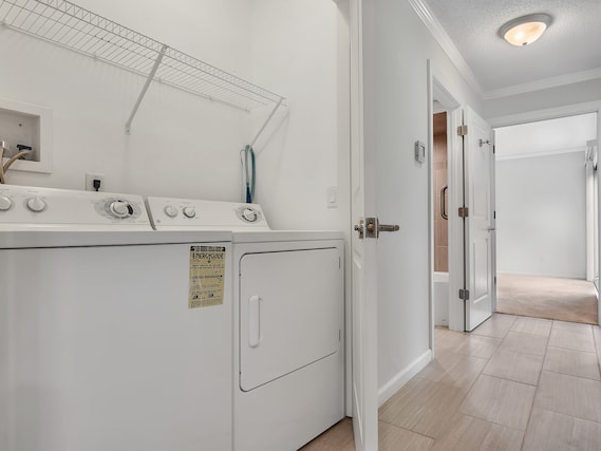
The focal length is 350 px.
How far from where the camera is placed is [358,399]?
52.1 inches

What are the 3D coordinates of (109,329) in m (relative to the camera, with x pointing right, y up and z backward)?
(-0.48, -0.26, -0.86)

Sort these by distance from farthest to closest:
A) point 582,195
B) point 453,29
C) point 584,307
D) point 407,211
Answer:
point 582,195 → point 584,307 → point 453,29 → point 407,211

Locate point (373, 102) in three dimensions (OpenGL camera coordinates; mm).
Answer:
(245, 413, -1169)

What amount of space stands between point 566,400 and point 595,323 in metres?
2.02

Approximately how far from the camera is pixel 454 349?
8.53 ft

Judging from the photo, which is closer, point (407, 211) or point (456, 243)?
point (407, 211)

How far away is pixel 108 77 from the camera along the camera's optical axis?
1538 mm

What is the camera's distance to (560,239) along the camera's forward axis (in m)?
6.68

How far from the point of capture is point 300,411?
4.51 ft

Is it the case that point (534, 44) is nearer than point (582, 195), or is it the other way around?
point (534, 44)

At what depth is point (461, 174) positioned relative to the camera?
308cm

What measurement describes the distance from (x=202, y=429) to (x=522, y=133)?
6.21 metres

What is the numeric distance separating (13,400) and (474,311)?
3250 millimetres

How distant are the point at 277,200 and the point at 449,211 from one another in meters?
1.88

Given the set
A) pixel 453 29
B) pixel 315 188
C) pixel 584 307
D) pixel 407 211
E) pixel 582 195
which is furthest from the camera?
pixel 582 195

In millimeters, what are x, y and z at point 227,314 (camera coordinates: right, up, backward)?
(-237, -288, -1122)

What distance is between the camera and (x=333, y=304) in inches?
61.4

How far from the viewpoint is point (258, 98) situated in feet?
6.72

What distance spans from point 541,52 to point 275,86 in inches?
98.7

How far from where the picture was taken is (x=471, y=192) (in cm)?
309

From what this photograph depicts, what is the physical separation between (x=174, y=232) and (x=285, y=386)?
737 millimetres

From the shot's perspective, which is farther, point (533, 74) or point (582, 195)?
point (582, 195)
